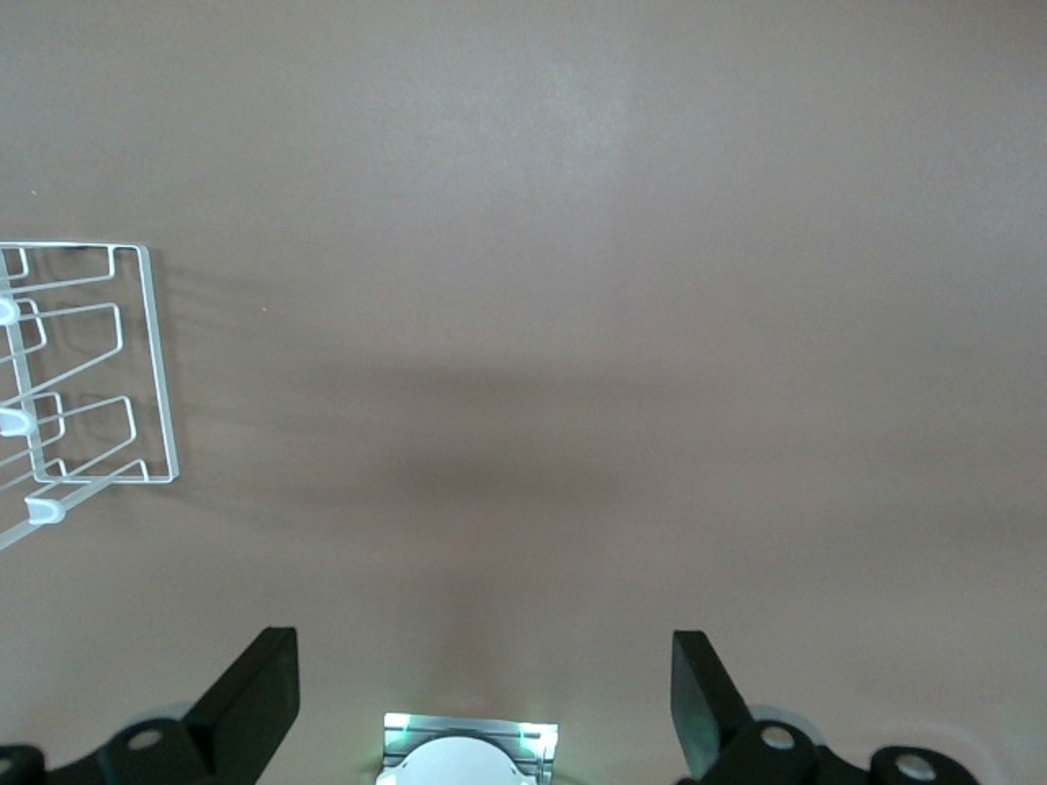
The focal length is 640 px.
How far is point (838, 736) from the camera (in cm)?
73.3
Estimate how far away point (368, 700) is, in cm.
71.0
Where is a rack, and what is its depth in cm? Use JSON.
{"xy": [85, 401], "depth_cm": 60.4}
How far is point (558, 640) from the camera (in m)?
0.689
